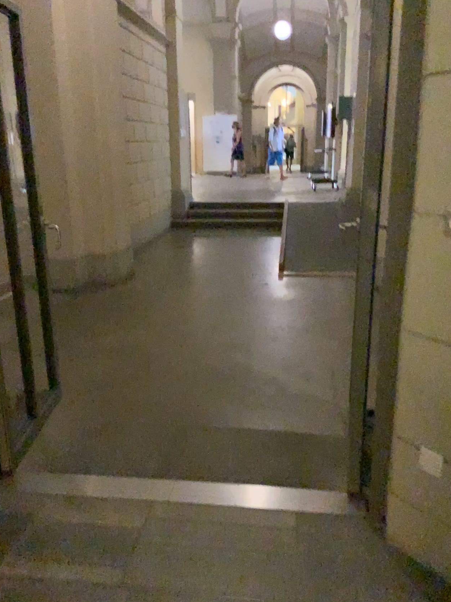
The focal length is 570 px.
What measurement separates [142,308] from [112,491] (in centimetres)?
265

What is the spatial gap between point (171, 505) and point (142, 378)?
136 centimetres

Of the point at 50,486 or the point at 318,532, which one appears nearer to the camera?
the point at 318,532

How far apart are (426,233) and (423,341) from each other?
36 cm

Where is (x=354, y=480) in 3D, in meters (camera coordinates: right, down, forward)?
(0.55, 0.76, 2.42)

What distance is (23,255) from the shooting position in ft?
9.77

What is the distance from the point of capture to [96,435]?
2.94 m

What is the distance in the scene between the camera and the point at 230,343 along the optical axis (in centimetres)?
424

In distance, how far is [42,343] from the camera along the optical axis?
122 inches

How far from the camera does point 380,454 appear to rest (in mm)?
2193

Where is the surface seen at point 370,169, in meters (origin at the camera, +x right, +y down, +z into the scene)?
(0.57, -0.52, 2.24)

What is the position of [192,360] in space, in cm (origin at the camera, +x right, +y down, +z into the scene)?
(-23, 41, 396)

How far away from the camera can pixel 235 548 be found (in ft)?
6.90

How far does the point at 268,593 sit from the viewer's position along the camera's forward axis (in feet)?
6.19

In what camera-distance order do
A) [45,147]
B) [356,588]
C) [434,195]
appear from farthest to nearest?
[45,147] → [356,588] → [434,195]

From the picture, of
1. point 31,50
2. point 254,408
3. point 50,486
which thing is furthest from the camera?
point 31,50

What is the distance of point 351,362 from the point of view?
235 centimetres

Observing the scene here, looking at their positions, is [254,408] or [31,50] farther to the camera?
[31,50]

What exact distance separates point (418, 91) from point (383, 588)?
5.37 ft

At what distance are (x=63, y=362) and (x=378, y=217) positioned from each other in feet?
8.35

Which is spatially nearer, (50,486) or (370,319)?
(370,319)

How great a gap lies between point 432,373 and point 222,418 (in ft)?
4.83

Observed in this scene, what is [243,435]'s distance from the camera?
2.92 m
